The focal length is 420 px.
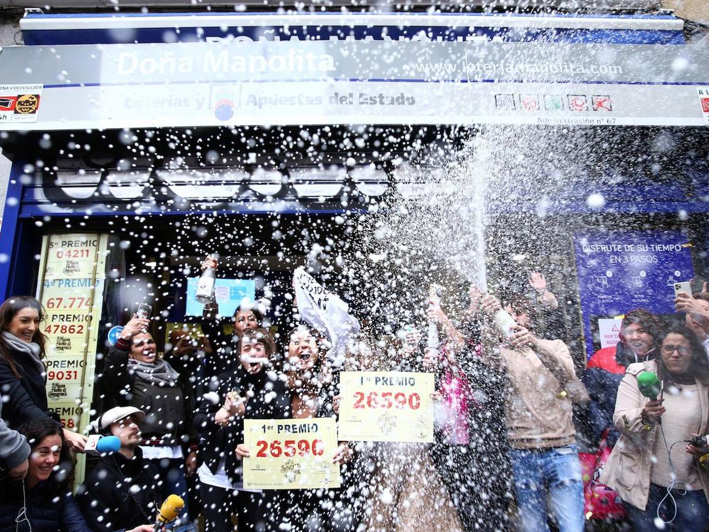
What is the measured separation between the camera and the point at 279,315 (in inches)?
200

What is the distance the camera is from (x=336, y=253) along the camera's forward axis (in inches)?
194

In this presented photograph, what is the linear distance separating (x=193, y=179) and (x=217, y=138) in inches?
20.1

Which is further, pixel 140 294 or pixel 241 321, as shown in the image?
pixel 140 294

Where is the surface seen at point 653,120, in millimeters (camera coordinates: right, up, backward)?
(3185, 1556, -4442)

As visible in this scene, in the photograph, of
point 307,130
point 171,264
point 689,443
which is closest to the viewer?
point 689,443

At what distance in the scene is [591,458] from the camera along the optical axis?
3.69 m

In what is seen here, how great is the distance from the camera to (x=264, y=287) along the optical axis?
5.08 m

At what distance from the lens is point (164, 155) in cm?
461

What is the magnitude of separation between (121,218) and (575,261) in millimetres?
5033

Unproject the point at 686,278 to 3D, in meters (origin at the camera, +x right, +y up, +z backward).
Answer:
(3.63, -0.14, -4.56)

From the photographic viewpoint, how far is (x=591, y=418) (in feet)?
12.5

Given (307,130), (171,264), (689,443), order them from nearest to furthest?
(689,443), (307,130), (171,264)

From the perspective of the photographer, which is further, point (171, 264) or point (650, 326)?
point (171, 264)

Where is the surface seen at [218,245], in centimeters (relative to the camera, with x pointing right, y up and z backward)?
(-167, 25, -517)

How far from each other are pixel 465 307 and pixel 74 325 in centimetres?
395

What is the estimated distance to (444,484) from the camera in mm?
3086

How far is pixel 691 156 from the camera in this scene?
15.6 ft

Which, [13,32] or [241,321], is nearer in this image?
[241,321]

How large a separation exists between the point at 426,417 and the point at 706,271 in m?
3.78

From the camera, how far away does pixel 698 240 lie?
15.3 ft

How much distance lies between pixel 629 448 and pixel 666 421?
1.15 feet

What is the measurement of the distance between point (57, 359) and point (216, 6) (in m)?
4.76
